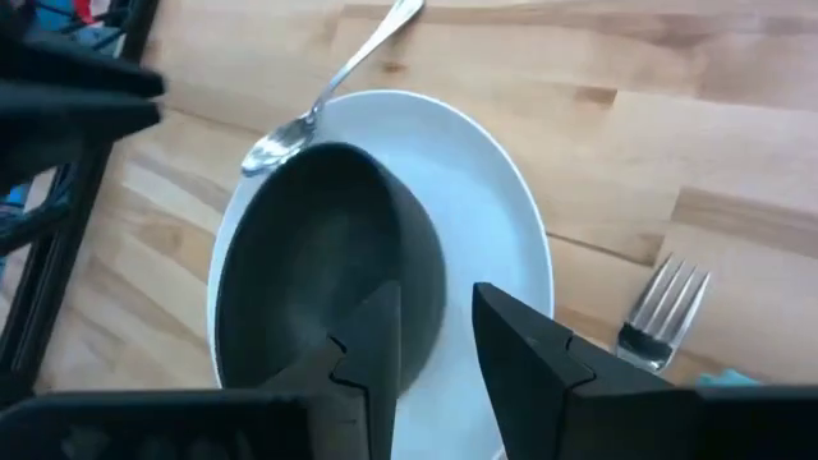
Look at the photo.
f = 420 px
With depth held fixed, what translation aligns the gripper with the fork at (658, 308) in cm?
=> The offset is 11.2 cm to the right and 5.1 cm down.
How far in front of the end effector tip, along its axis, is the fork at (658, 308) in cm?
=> Around 7.9 cm forward.
